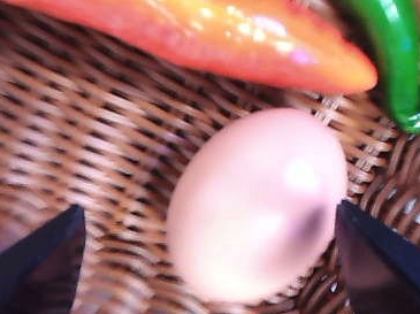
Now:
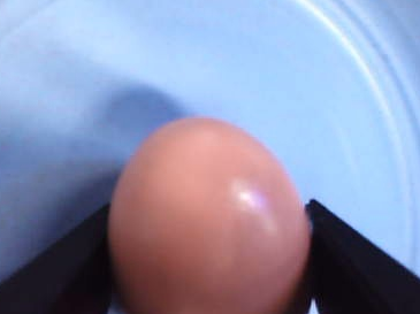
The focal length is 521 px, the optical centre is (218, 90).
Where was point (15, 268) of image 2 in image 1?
on the gripper
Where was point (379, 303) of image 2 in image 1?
on the gripper
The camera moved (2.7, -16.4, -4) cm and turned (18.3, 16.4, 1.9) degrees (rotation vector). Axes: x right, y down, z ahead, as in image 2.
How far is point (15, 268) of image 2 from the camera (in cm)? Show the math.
Match in image 1: it moves with the camera, so can't triangulate
Estimated depth ≈ 11.9 cm
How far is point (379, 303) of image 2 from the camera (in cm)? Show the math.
Match in image 1: it moves with the camera, so can't triangulate
Estimated depth ≈ 8.2 cm
